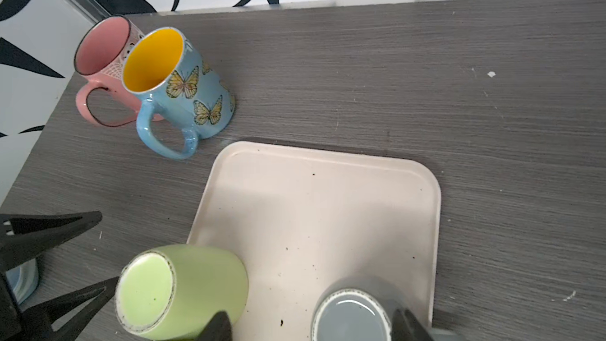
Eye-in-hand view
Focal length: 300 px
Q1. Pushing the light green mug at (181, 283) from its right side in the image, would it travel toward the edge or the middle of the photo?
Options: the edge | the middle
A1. the edge

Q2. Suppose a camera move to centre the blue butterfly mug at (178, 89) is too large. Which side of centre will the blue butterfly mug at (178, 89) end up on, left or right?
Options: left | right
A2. right

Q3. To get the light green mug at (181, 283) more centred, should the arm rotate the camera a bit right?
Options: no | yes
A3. no

